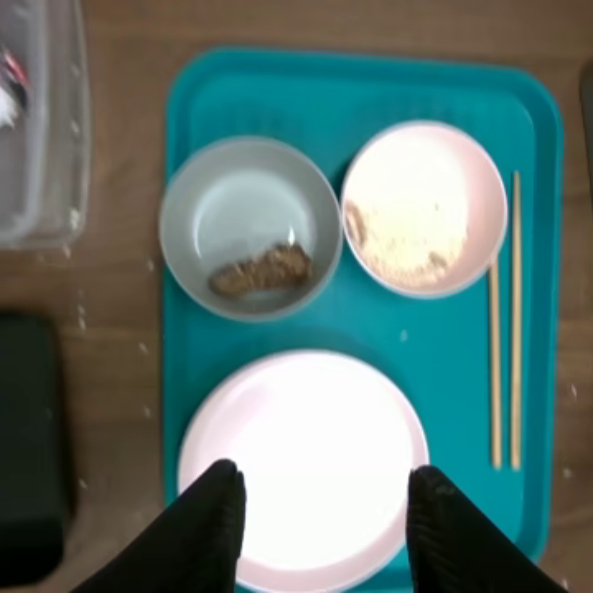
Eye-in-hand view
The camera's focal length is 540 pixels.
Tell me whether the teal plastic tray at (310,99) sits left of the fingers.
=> Yes.
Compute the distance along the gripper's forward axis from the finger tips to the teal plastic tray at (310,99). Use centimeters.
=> 35.9
